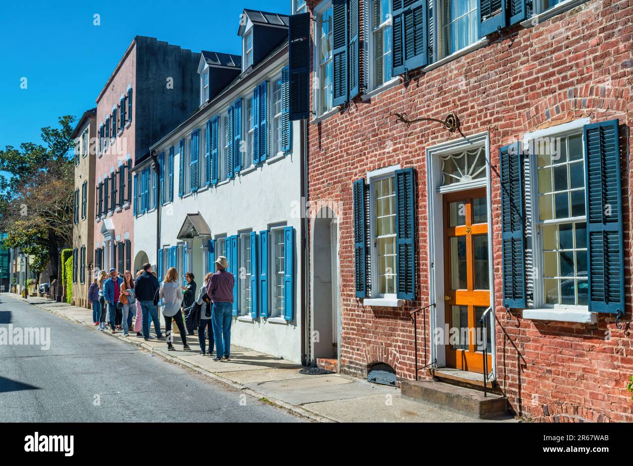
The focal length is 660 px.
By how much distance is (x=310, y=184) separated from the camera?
480 inches

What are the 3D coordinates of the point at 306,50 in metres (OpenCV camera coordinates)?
(-0.19, -3.36, 12.23)

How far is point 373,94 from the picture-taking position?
33.9ft

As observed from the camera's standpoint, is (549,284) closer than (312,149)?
Yes

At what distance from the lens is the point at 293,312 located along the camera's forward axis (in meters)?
12.6

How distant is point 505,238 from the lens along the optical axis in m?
7.53

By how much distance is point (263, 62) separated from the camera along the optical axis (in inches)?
549

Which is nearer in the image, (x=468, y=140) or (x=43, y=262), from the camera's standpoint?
(x=468, y=140)

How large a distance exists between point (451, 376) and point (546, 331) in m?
1.72

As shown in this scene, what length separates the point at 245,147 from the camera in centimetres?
1556

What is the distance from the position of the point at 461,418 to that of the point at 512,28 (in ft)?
14.6

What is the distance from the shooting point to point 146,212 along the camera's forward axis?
24562mm

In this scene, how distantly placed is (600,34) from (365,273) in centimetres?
499

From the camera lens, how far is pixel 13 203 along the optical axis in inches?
1608

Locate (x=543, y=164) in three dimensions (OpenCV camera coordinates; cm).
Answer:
(248, -75, 723)

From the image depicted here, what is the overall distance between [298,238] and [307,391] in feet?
12.4

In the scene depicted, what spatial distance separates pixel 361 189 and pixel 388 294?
1707 millimetres

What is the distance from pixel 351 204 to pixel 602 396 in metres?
5.38

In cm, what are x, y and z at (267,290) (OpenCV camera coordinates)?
(-102, 120, 1383)

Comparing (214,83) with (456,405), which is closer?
(456,405)

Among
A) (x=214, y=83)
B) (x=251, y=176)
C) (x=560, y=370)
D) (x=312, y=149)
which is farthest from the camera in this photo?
(x=214, y=83)

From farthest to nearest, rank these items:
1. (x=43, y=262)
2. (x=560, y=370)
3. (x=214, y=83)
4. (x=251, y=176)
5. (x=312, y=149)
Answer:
(x=43, y=262)
(x=214, y=83)
(x=251, y=176)
(x=312, y=149)
(x=560, y=370)

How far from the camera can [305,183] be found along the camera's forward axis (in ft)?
40.5
